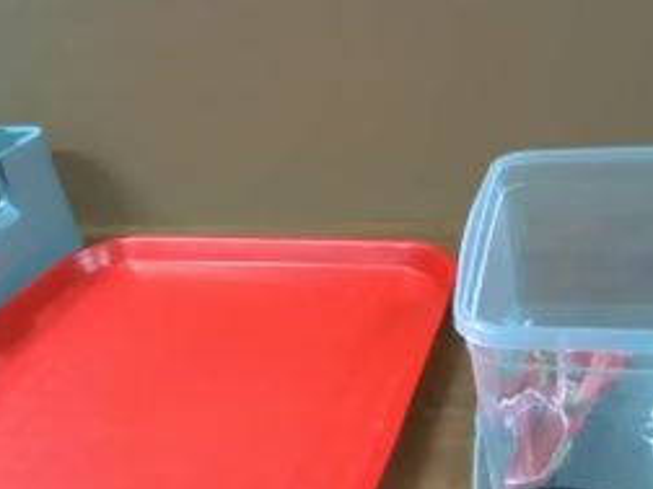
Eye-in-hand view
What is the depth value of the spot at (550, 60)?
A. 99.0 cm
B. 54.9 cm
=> B
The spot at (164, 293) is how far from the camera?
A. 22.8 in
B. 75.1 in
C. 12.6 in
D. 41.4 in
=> A
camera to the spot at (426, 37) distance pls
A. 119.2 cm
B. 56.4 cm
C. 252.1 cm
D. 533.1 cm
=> B
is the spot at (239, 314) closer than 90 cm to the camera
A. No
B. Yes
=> B
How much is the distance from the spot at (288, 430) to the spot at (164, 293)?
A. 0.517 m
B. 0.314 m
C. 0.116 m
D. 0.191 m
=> D
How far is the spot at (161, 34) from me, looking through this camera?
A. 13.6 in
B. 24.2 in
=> B
